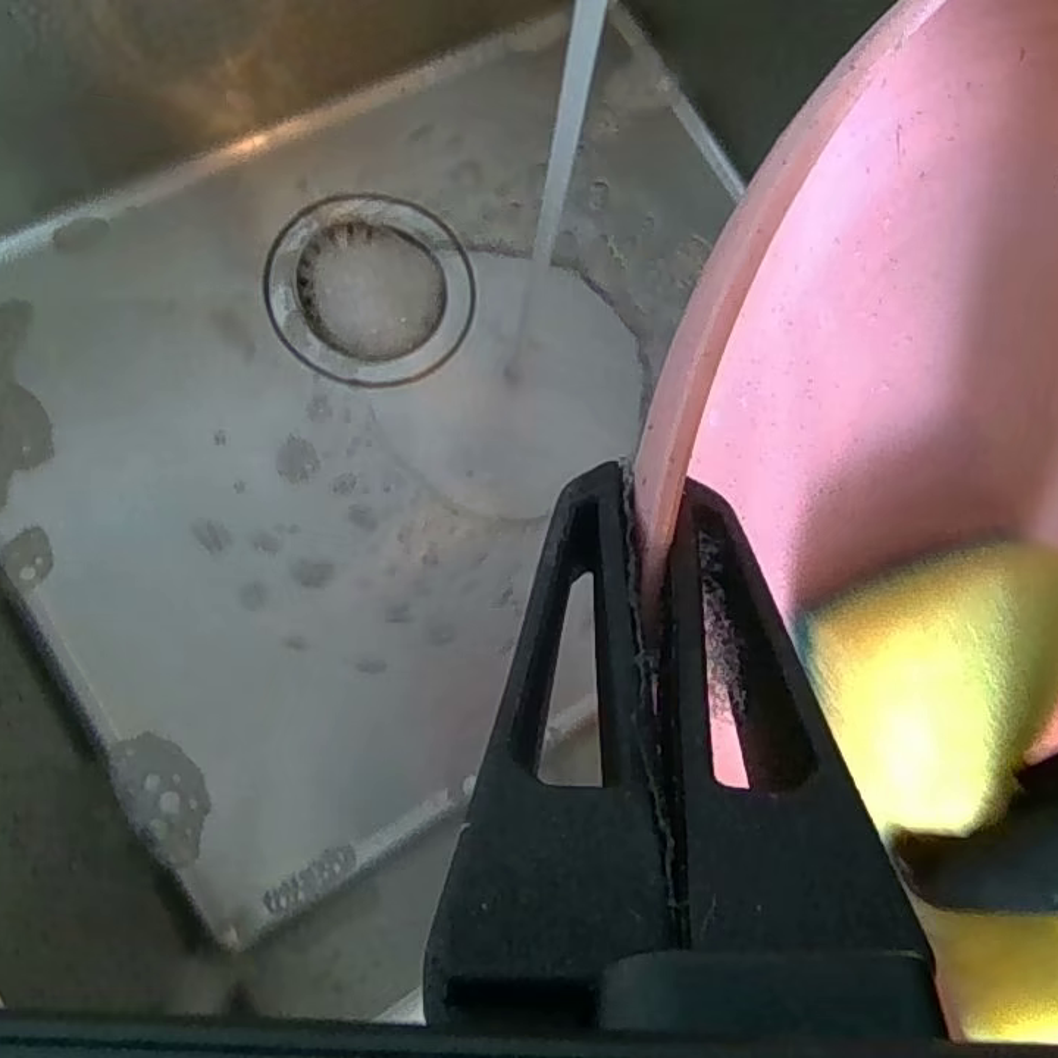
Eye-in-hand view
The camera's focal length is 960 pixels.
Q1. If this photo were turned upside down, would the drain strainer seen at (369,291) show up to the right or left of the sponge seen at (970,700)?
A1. right

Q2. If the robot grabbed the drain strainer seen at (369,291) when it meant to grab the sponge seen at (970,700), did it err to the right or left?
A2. left

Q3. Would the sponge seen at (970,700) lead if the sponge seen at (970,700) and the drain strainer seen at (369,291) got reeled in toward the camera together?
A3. yes

